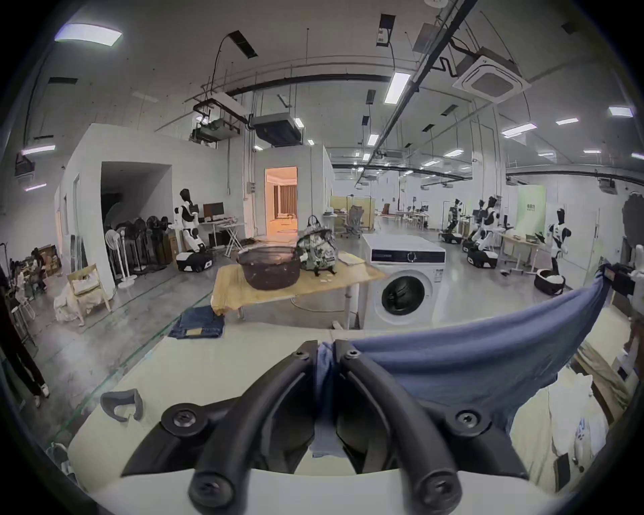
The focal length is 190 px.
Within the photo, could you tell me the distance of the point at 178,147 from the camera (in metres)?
3.369

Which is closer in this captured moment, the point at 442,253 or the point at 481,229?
the point at 442,253

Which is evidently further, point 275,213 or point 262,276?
point 275,213

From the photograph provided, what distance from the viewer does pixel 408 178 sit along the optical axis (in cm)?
645.3

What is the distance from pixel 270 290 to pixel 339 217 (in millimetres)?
5778

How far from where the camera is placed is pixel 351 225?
5918 mm

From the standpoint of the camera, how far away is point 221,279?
1013mm

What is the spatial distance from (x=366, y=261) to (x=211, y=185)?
5.426 metres

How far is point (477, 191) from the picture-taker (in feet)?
15.740

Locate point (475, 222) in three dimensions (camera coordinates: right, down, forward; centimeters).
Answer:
(421.8, -97.2, 411.5)

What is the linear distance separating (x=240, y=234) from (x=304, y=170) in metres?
2.874

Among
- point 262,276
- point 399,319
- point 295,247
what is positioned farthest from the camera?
point 399,319

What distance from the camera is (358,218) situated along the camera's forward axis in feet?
19.071

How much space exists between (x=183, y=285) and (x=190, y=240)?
2.851 feet

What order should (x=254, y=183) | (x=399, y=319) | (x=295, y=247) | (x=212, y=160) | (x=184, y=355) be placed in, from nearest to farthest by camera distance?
(x=184, y=355) < (x=295, y=247) < (x=399, y=319) < (x=212, y=160) < (x=254, y=183)

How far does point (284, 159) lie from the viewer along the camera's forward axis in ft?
18.618

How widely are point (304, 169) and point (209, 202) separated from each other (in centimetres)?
311.8

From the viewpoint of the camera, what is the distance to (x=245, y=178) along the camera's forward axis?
5415 mm

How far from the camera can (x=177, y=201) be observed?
369.4 cm

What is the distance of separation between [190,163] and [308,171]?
359.7cm

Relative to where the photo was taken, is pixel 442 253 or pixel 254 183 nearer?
pixel 442 253

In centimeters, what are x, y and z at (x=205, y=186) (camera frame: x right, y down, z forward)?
(-335.1, -206.3, 458.4)

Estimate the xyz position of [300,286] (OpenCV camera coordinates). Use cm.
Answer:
(-11.2, 14.6, 96.7)
